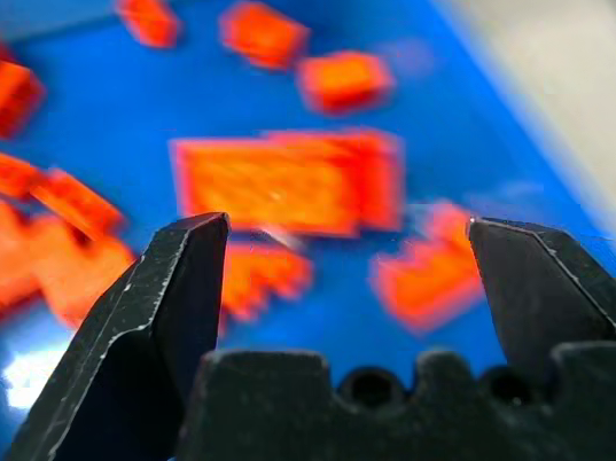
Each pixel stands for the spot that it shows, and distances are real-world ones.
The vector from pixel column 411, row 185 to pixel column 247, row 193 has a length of 7.3cm.
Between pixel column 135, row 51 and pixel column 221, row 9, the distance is 4.9cm.
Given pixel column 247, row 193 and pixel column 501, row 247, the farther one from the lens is pixel column 247, row 193.
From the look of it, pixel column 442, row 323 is 17.4cm from the camera.
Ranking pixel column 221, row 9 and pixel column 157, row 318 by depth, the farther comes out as pixel column 221, row 9.
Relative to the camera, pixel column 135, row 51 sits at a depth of 22.2cm.
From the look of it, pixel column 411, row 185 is 19.8cm from the camera.
